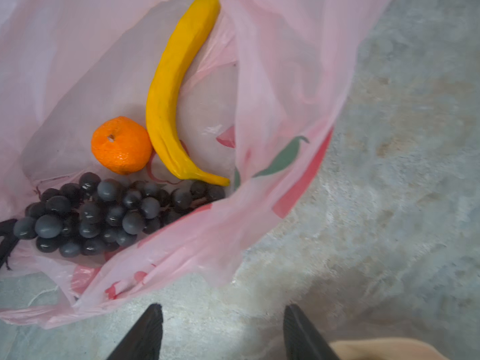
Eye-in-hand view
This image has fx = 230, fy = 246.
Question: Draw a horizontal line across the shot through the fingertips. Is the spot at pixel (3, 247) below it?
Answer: no

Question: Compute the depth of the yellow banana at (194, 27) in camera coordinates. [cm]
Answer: 21.4 cm

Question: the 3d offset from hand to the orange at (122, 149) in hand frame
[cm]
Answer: left by 9.0 cm, up by 2.3 cm, forward by 14.1 cm

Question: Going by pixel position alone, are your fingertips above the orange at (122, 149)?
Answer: no

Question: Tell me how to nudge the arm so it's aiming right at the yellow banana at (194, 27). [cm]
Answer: left by 2.4 cm, up by 11.9 cm

